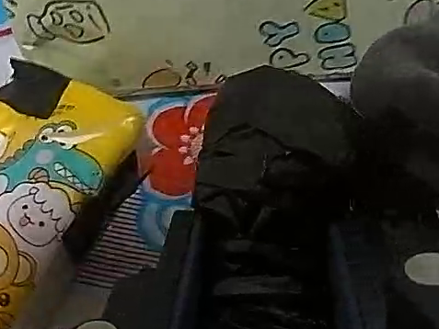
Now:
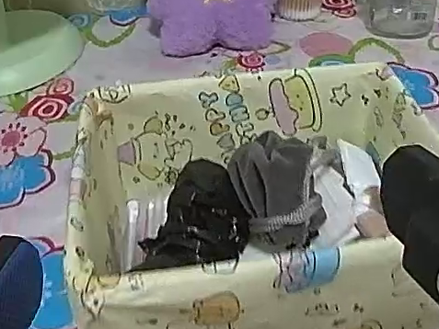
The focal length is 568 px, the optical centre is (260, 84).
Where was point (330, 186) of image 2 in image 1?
out of view
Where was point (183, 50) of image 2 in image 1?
out of view
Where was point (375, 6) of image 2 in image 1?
out of view
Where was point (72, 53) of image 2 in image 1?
out of view
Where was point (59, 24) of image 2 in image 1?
out of view
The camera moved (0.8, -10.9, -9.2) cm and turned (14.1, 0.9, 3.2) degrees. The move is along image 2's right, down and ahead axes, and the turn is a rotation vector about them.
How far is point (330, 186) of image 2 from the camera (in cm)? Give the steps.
Match in image 1: out of view, so can't triangulate
Depth ≈ 31.4 cm
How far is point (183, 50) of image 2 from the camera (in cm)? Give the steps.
Match in image 1: out of view, so can't triangulate
Depth ≈ 57.1 cm
